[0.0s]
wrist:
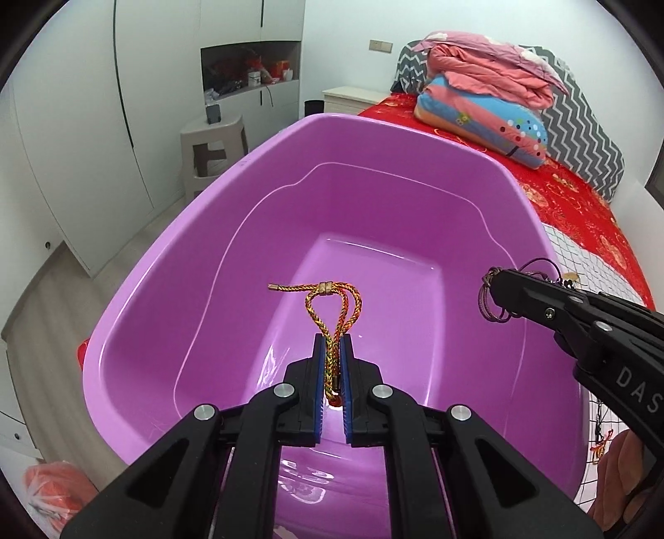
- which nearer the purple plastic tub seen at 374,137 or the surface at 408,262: The purple plastic tub seen at 374,137.
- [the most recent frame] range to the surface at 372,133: 268 millimetres.
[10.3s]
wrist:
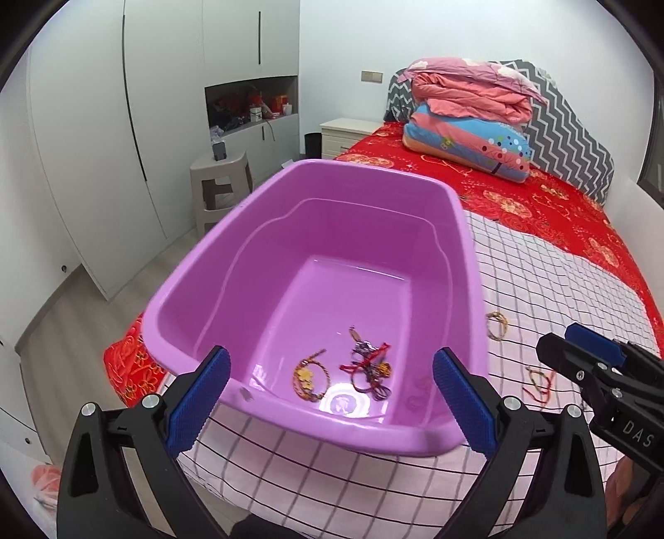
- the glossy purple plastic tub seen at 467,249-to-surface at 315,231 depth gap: 220 millimetres.
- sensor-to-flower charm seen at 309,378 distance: 314 millimetres.
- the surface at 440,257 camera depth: 302 millimetres.
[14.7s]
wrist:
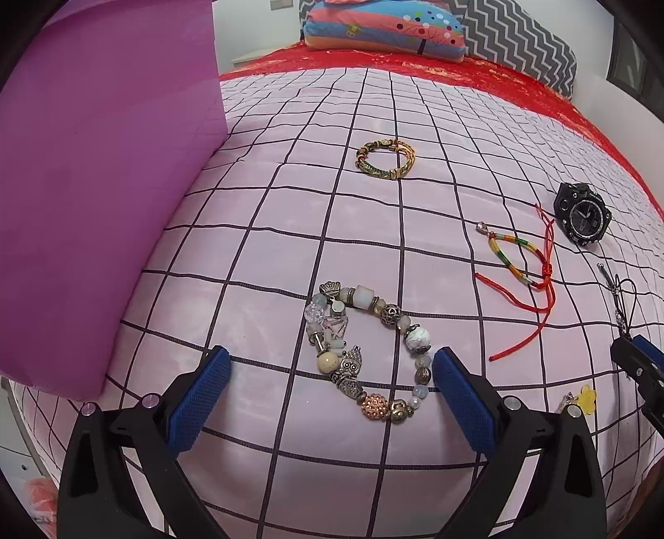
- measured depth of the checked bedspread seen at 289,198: 167 millimetres.
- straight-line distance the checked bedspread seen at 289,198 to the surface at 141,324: 127 millimetres.
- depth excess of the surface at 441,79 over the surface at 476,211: 272 millimetres.
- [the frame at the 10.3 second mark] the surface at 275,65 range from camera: 1428 millimetres.
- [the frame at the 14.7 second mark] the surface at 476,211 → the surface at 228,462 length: 219 millimetres.
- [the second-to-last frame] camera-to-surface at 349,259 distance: 467 millimetres.
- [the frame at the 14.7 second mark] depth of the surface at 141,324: 120 millimetres.
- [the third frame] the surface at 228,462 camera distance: 84 millimetres.
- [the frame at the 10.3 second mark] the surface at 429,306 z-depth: 299 millimetres.
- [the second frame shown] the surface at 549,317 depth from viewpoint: 387 millimetres.
